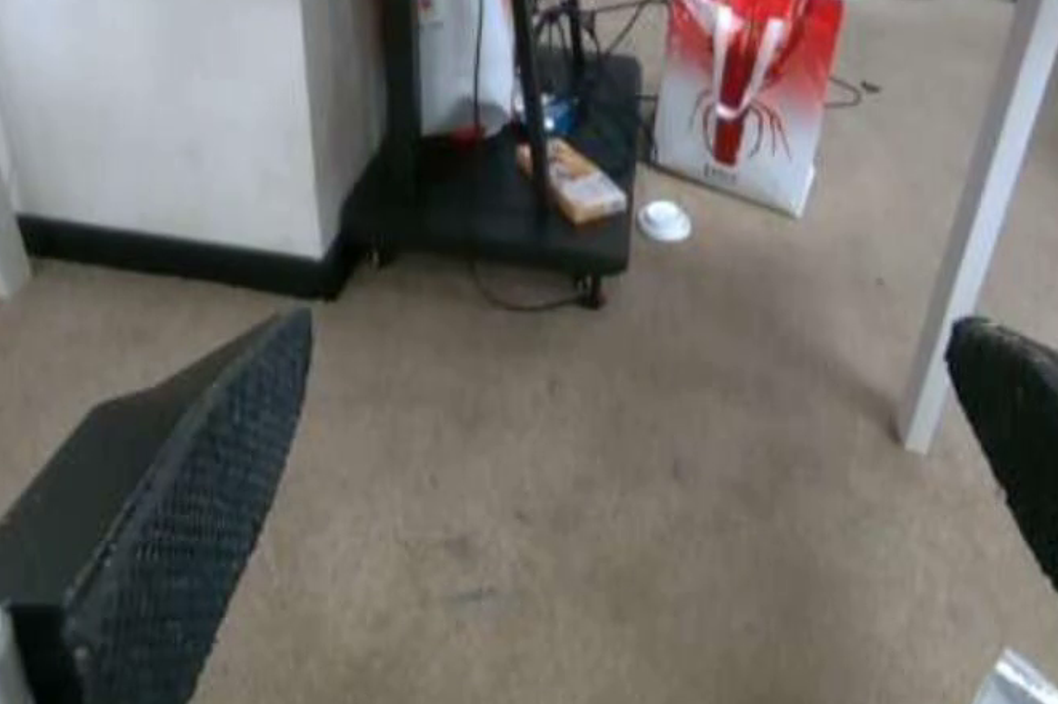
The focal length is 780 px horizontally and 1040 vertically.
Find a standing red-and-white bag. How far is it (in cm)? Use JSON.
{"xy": [751, 74], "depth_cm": 132.3}
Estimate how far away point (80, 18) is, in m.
0.976
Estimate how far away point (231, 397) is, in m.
0.086
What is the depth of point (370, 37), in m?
1.180
